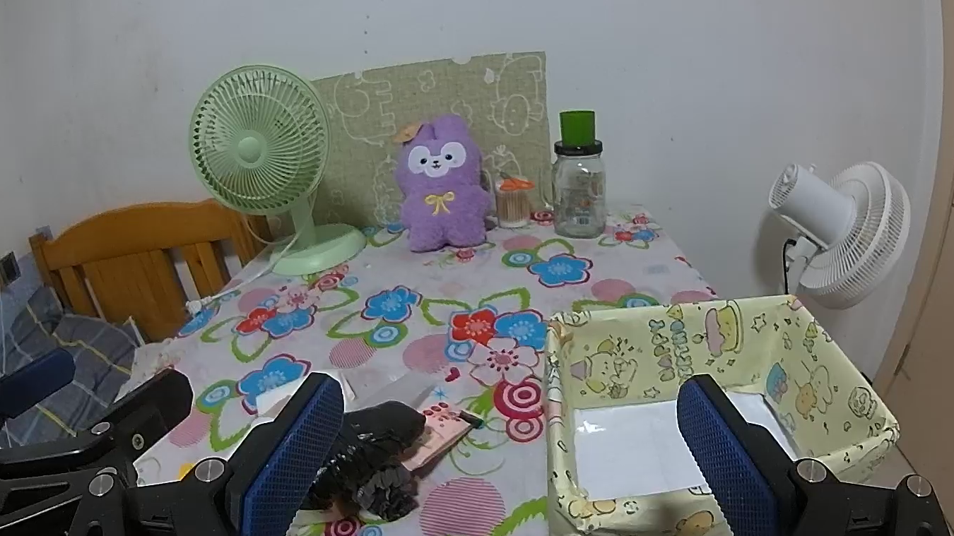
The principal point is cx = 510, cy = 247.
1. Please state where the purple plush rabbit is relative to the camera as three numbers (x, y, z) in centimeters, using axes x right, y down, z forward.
(-10.7, -15.0, 65.9)
